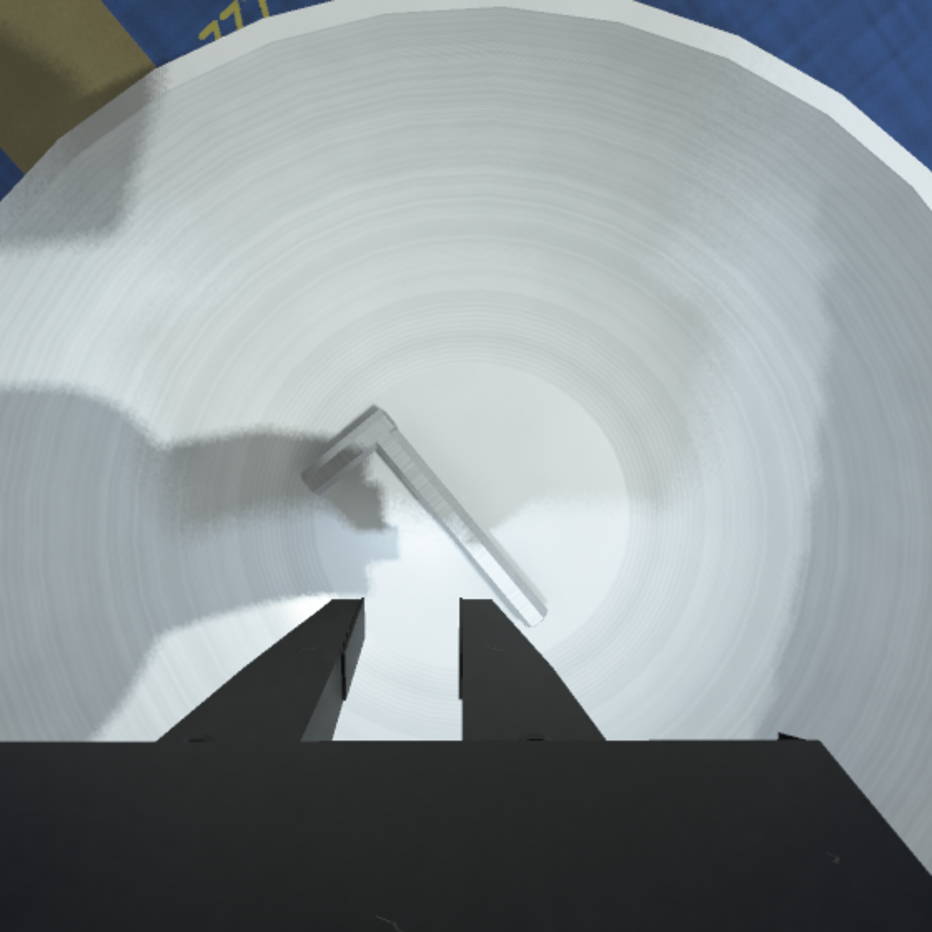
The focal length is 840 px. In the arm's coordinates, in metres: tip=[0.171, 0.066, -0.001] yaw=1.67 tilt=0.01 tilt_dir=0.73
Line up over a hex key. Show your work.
Hex key: pixel (433, 501)
Spot straight below the gripper: (421, 553)
Offset right in the picture ≈ 0.002 m
Offset up in the picture ≈ 0.015 m
Picture right, in the arm's axes = (cos(yaw), sin(yaw)) = (cos(1.67), sin(1.67)) = (-0.099, 0.995)
Picture up, in the arm's axes = (-sin(yaw), cos(yaw)) = (-0.995, -0.099)
Move = offset right × picture right + offset up × picture up = 0.002 × (-0.099, 0.995) + 0.015 × (-0.995, -0.099) = (-0.015, 0.001) m
Goal = tip + move = (0.171, 0.066) + (-0.015, 0.001) = (0.156, 0.067) m
Distance to move = √((-0.015)² + 0.001²) = 0.015 m
Lined up already (within 0.02 m)? 0.015 < 0.02, so yes
